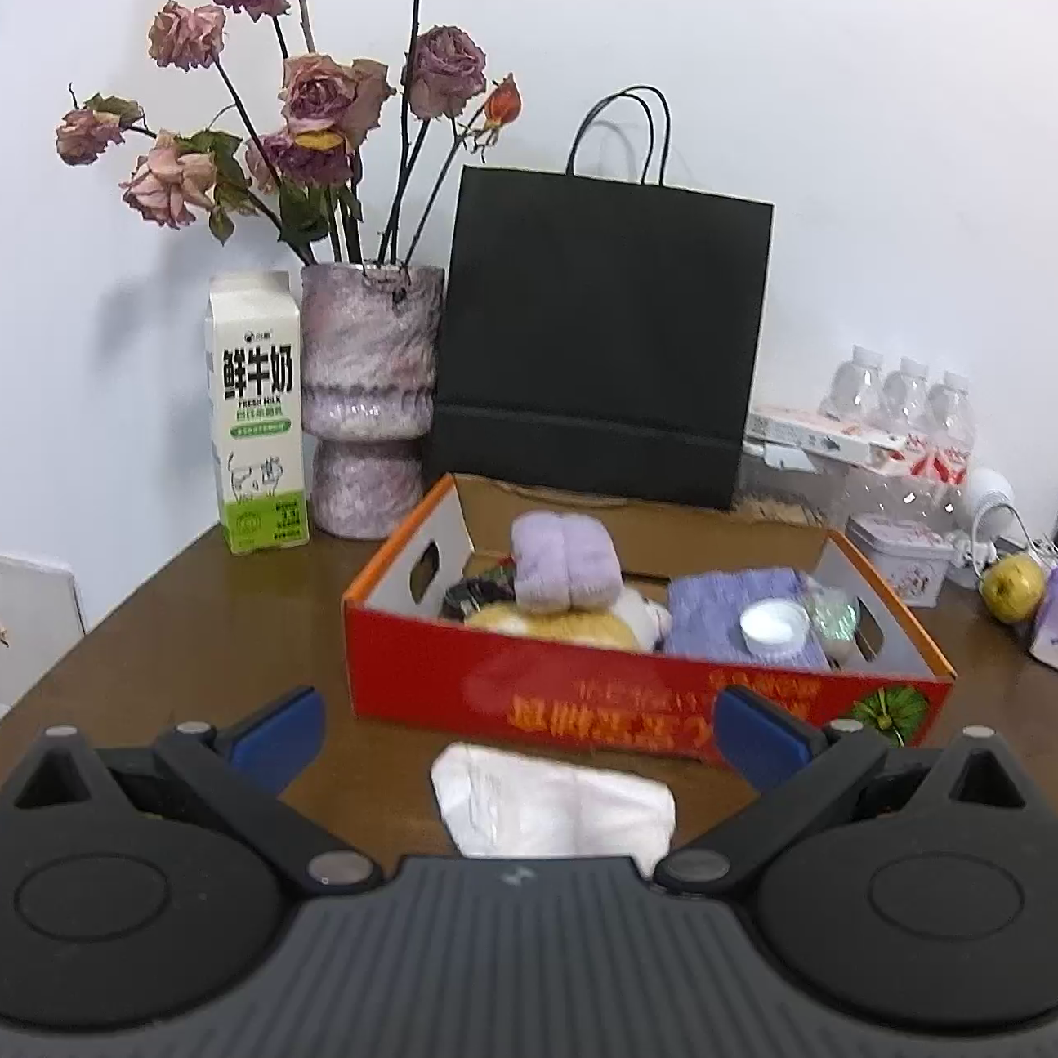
Is a leftward sweep from the image centre the one that risks meeting the milk carton seen at <254, 333>?
=> yes
If a printed copy of the photo were rotated by 180 degrees once, where would the milk carton seen at <254, 333> be, left or right?
=> right
